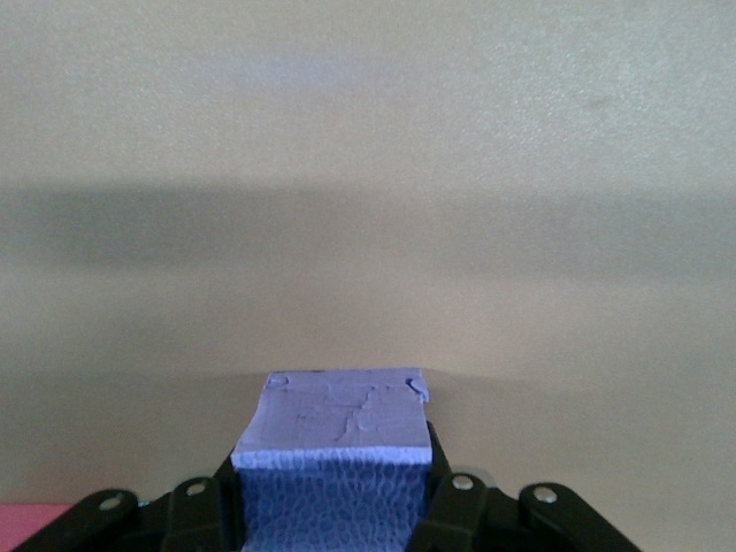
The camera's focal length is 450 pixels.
Pixel (x=458, y=159) has a depth from the camera of 0.156 m.
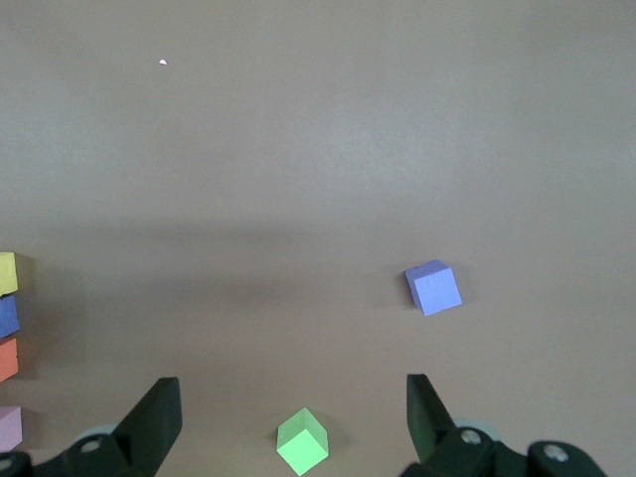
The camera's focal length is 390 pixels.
Pixel (x=479, y=229) has a depth from the camera of 0.612 m.
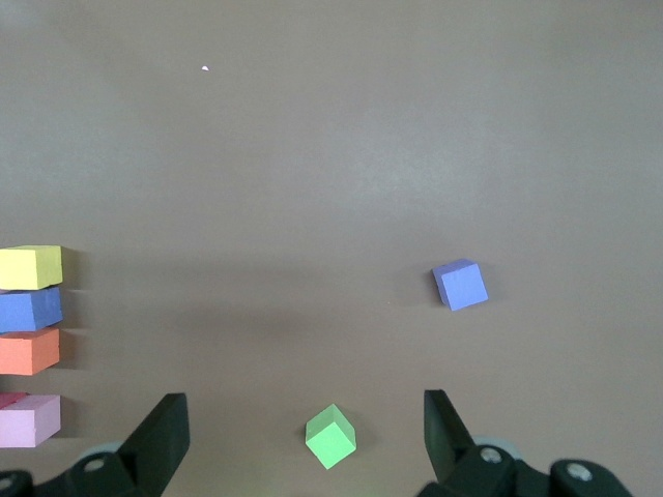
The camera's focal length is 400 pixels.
Pixel (x=180, y=60) has a depth from the camera of 0.633 m.
